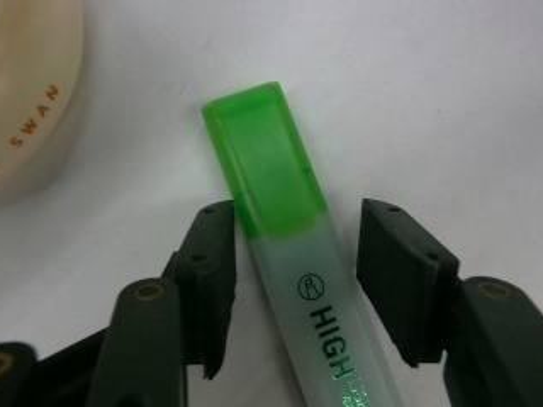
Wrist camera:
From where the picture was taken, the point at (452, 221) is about 4.6 inches away.
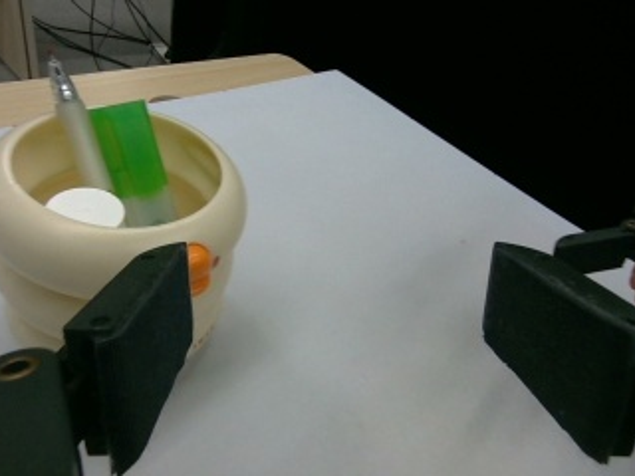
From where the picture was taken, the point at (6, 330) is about 8.1 inches away.
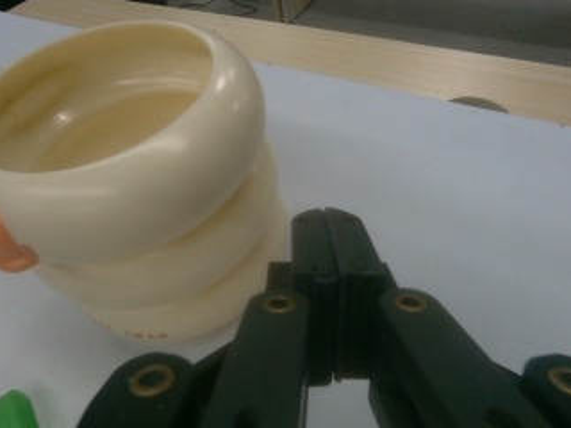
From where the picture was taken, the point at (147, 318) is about 5.7 inches away.
